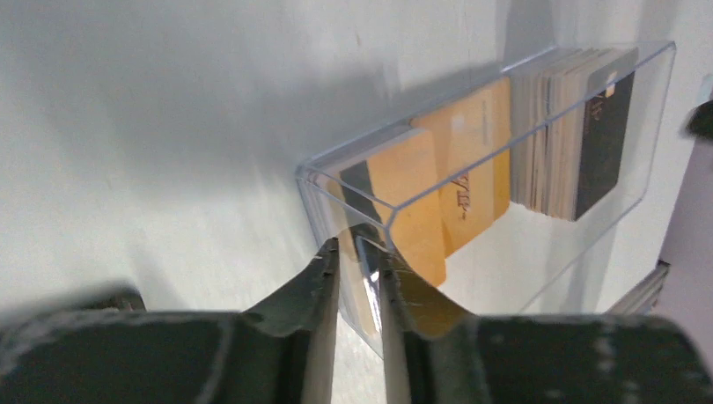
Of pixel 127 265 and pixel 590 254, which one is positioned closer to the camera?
pixel 127 265

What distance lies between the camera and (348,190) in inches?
5.82

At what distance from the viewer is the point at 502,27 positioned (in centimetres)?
20.2

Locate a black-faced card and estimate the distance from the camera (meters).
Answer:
(600,123), 0.195 meters

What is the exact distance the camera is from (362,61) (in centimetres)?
15.9

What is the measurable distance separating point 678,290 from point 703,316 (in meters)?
0.047

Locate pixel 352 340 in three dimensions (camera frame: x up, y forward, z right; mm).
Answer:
(-77, 211, -2)

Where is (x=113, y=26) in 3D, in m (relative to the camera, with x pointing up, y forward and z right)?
(0.050, 0.109, -0.070)

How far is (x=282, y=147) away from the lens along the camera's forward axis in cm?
15.1

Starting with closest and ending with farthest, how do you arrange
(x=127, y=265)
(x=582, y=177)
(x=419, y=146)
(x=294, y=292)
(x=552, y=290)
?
1. (x=294, y=292)
2. (x=127, y=265)
3. (x=419, y=146)
4. (x=582, y=177)
5. (x=552, y=290)

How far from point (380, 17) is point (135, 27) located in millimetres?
92

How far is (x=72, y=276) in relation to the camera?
12.3cm

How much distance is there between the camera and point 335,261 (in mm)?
123

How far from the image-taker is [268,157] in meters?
0.149

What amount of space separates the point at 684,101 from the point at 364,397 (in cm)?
45.6

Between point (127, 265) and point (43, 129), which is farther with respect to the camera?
point (127, 265)

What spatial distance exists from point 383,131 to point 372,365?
142mm

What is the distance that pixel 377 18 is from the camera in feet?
0.514
